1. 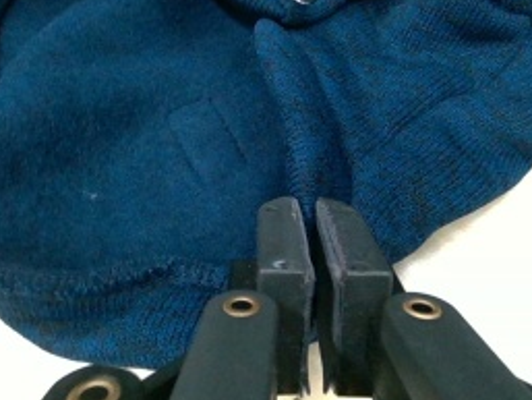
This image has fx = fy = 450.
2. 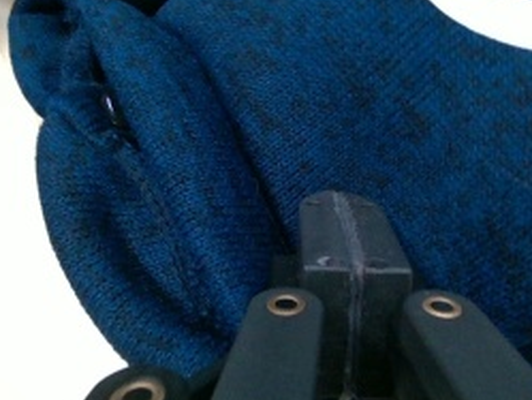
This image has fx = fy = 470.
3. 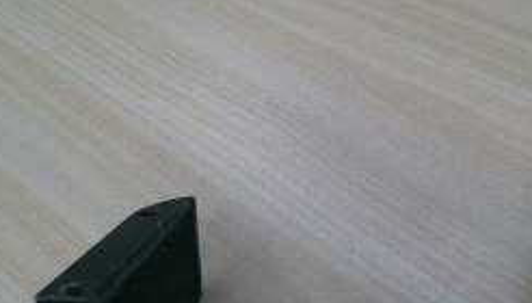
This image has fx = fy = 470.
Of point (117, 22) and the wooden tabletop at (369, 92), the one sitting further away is point (117, 22).
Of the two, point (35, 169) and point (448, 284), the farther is point (35, 169).
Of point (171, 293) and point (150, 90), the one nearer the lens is point (171, 293).
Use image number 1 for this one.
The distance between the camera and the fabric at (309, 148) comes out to 5 inches.
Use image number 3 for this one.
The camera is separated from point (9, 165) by 5 inches.
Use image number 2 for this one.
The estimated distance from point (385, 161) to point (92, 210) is 3 inches.
